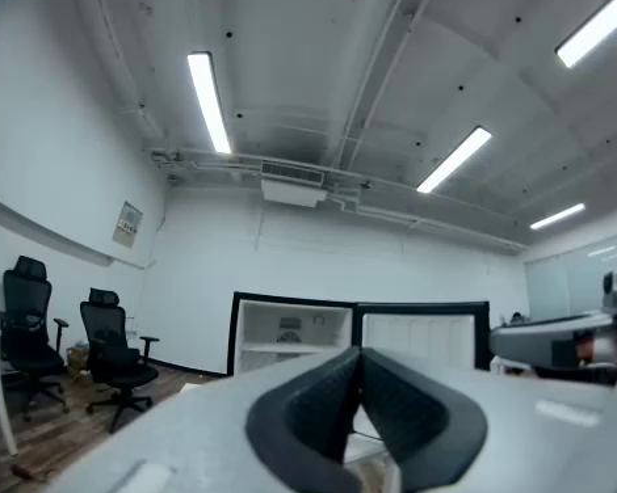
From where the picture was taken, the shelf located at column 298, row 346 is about 75.9 centimeters away.
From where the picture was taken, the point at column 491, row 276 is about 337.2 centimeters away.
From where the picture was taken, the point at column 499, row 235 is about 325.7 centimeters away.
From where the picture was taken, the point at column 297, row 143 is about 279.0 centimeters away.
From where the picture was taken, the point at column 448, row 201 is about 334.6 centimeters away.
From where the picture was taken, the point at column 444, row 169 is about 195.3 centimeters away.
